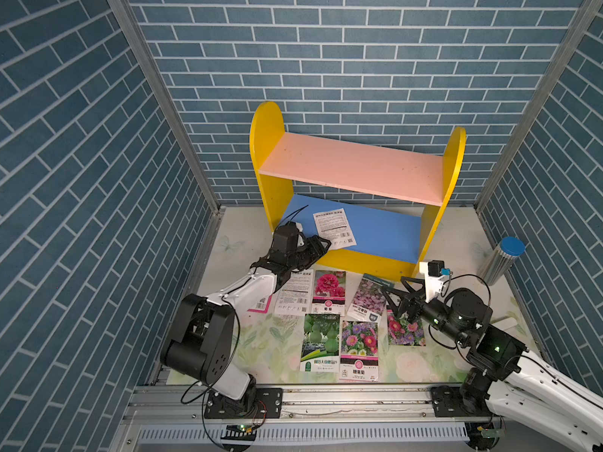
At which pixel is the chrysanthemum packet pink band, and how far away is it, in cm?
(359, 342), 85.4 cm
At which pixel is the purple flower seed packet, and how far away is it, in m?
(369, 302), 0.936 m
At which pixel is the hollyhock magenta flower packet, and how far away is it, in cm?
(329, 289), 97.5 cm
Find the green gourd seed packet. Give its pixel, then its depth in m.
(320, 351), 0.834 m
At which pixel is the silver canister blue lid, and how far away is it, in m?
(501, 260), 0.881 m
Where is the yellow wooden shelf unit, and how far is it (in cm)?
(397, 200), 71.3 cm
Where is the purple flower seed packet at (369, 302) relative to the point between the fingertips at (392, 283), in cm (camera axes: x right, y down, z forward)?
-3.3, 10.8, 23.4
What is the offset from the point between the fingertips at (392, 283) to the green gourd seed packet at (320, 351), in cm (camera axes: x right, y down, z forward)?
-19.0, 23.0, 13.1
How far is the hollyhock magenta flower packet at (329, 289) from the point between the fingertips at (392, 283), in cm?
32.8
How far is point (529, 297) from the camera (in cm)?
96.4
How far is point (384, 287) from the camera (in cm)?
66.3
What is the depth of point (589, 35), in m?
0.741
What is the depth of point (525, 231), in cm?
98.2
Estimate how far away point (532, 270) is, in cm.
94.2
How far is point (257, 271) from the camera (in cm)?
63.4
